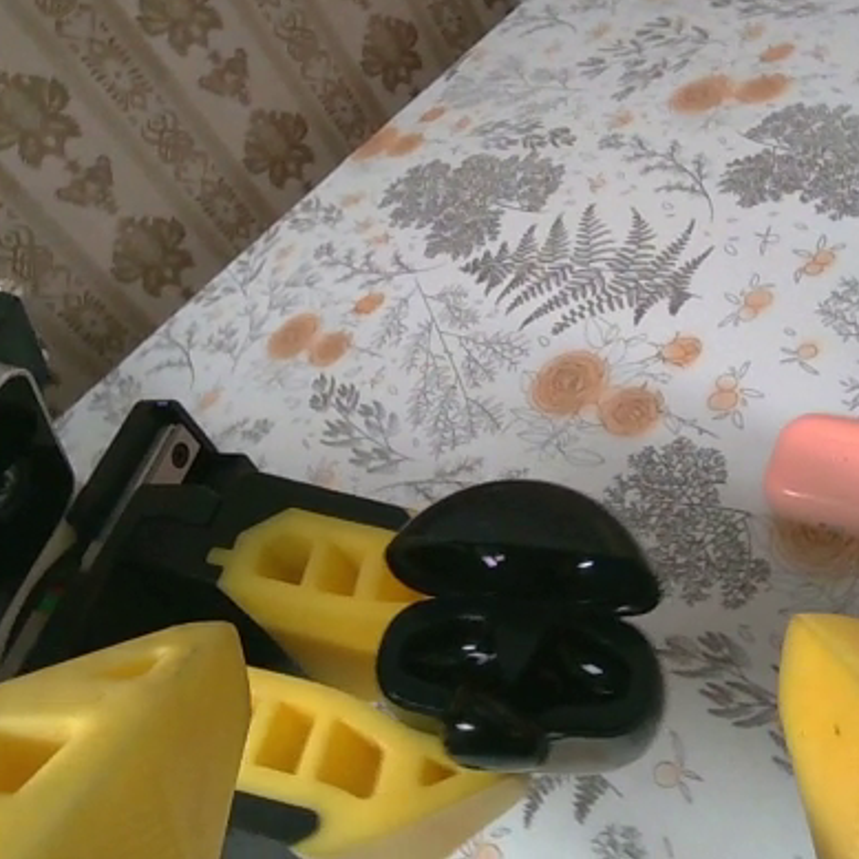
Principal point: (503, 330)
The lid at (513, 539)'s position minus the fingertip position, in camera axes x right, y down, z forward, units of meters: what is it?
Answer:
(0.000, -0.002, 0.047)
